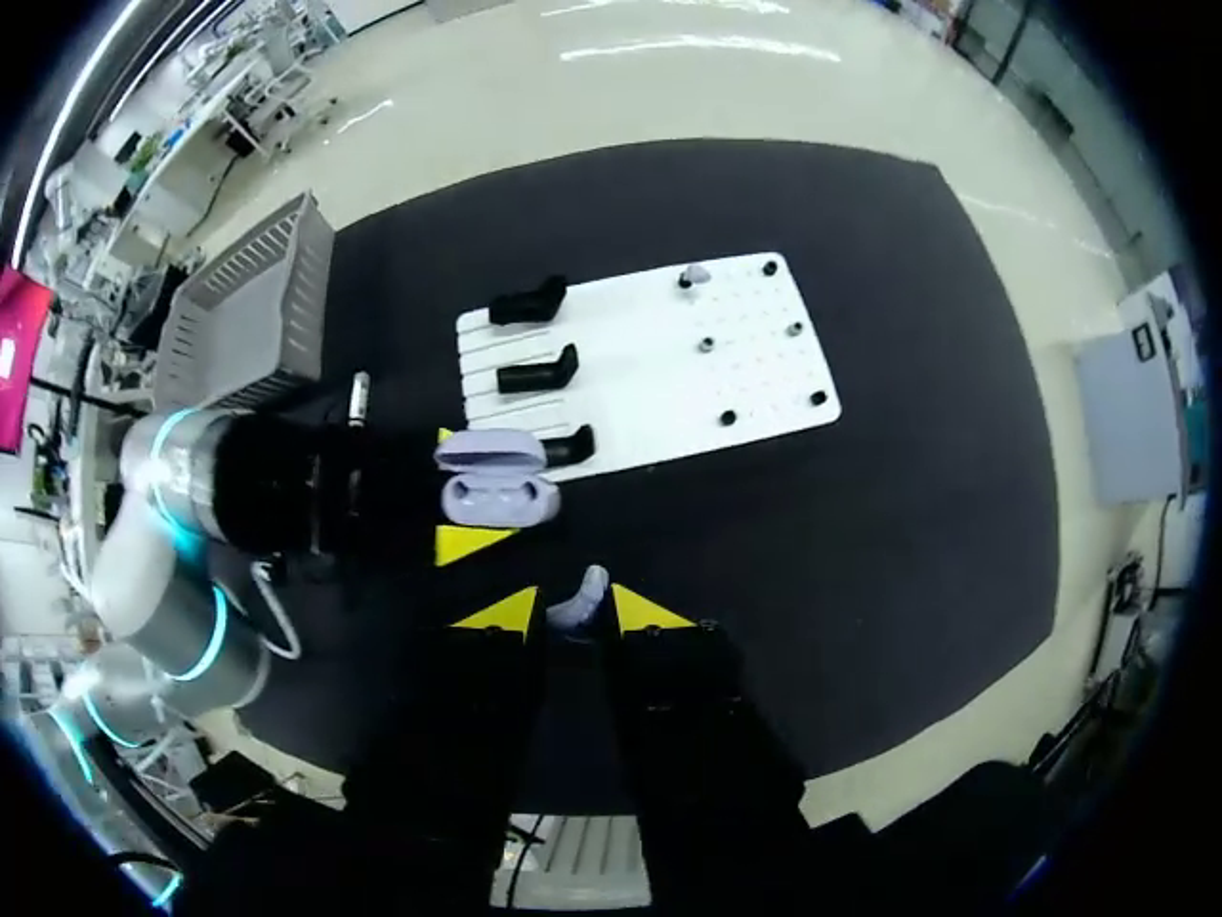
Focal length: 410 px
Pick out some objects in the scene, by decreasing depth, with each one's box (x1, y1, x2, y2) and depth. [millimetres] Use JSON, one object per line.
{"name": "black handle", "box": [489, 275, 567, 325], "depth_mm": 300}
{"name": "white pegboard", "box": [456, 252, 842, 481], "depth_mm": 298}
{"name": "black handle", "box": [496, 344, 579, 394], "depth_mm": 292}
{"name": "black handle", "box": [542, 424, 596, 468], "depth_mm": 281}

